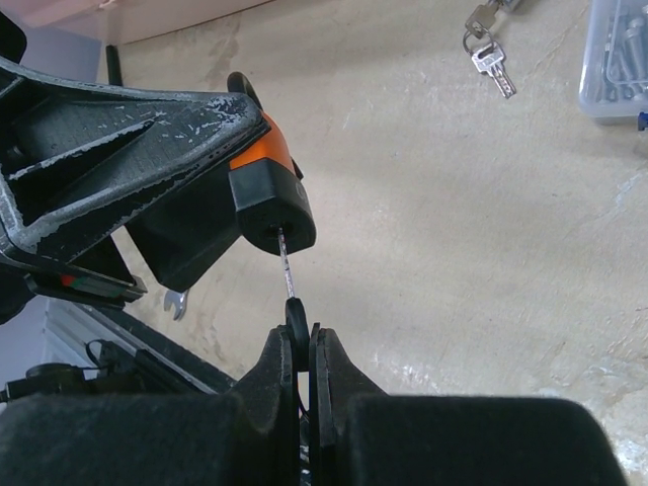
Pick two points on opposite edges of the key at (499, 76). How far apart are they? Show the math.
Real span ≈ 4.0 cm
Edges: (483, 46), (510, 96)
Span in the image = √((510 - 483)² + (96 - 46)²) = 57 px
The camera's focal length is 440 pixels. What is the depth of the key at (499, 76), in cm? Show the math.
Depth = focal length · real span / span in the image = 440 · 4.0 / 57 = 30.9 cm
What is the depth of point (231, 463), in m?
0.03
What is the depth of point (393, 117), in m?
0.34
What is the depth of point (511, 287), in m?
0.28
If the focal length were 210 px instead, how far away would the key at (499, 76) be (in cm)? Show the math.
Depth = focal length · real span / span in the image = 210 · 4.0 / 57 = 14.7 cm
